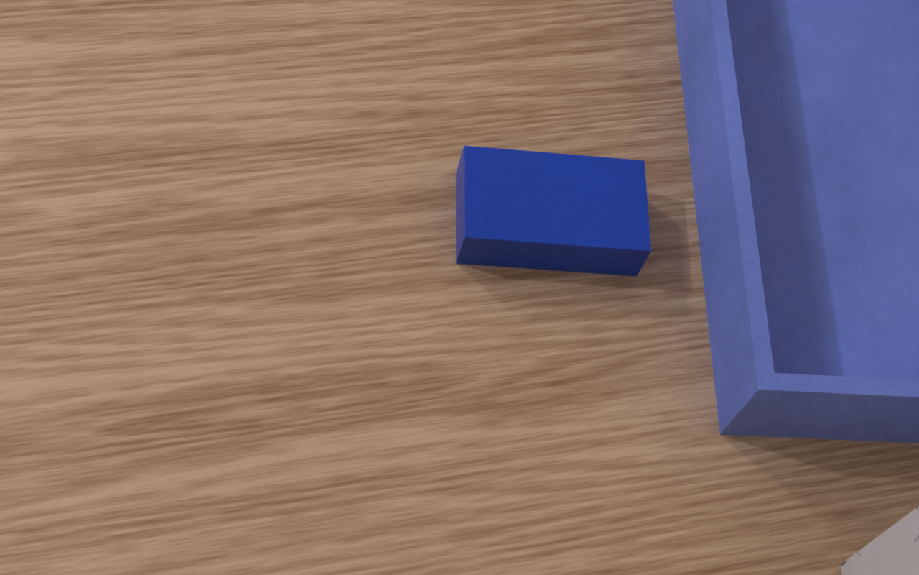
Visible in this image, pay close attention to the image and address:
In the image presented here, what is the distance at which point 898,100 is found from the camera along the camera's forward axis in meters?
0.637

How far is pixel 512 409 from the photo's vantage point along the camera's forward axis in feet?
1.776

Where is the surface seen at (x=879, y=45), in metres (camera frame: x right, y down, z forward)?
(0.192, -0.110, 0.650)

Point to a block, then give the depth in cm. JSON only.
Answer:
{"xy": [551, 211], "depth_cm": 56.0}

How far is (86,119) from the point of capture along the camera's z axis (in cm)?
57.1

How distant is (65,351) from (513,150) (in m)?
0.190

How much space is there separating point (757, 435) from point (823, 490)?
0.106 feet

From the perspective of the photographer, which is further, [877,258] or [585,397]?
[877,258]

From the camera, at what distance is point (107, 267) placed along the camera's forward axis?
543 mm

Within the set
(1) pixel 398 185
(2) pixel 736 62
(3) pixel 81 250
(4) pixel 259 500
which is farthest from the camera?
(2) pixel 736 62

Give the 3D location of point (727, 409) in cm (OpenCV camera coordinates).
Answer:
(10.2, 4.6, 54.3)

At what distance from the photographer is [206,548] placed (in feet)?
1.636

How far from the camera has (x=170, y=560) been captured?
495 mm

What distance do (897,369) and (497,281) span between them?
16.4 cm

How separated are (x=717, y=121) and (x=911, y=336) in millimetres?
118

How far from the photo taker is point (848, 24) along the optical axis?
0.653 metres

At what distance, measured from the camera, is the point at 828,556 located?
1.751 feet

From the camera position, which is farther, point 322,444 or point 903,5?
point 903,5
